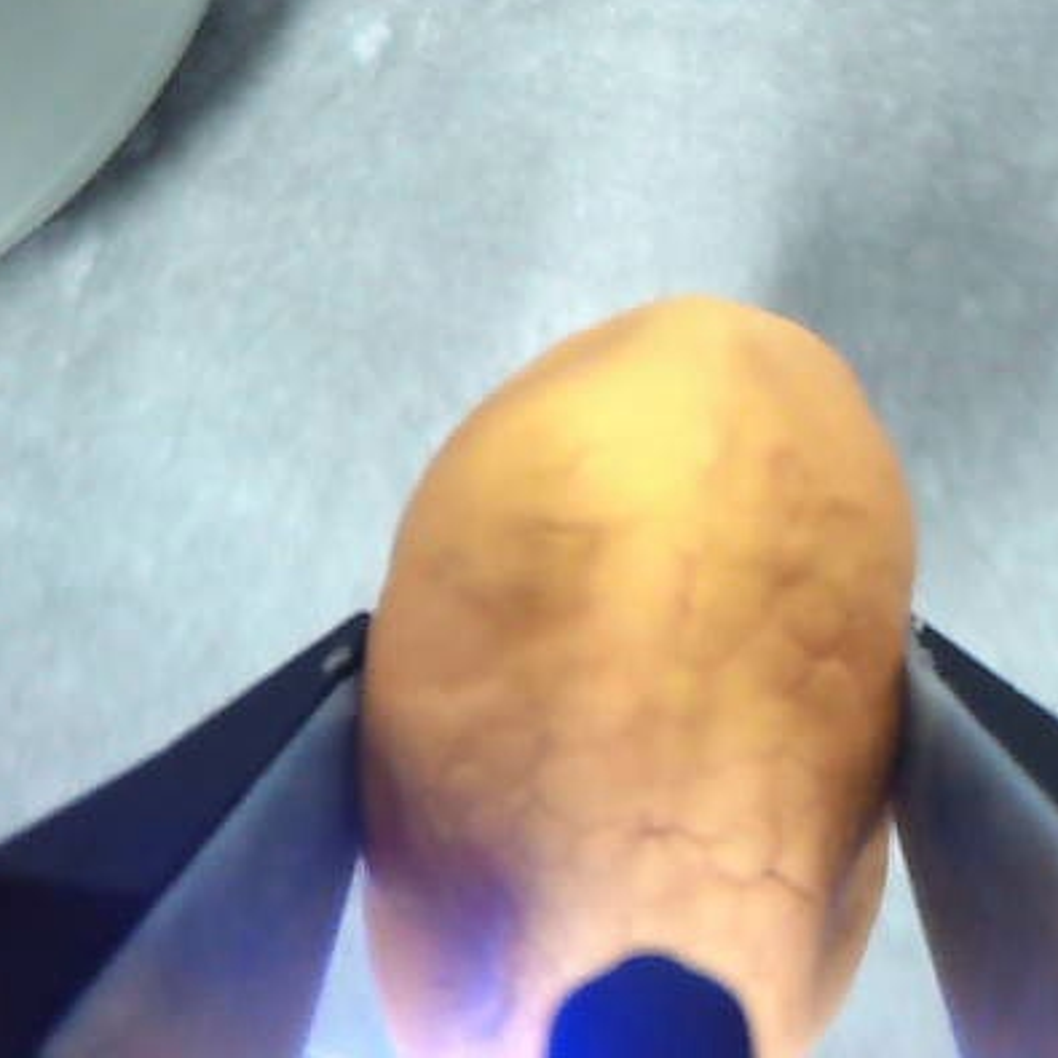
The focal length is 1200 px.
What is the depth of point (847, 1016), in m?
0.25
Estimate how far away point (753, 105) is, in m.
0.25
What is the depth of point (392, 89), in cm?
25.8
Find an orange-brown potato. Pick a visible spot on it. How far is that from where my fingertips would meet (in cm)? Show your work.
Where the fingertips would meet: pixel (631, 644), depth ~ 13.4 cm
Orange-brown potato: pixel (630, 695), depth ~ 9.3 cm
Forward = object depth - fingertip depth = 9.3 - 13.4 = -4.1 cm
Right of the fingertips ~ 0.0 cm
Down from the fingertips ~ -0.4 cm
Distance = sqrt(forward**2 + right**2 + down**2) = sqrt((-4.1)**2 + 0.0**2 + (-0.4)**2) = 4.1 cm
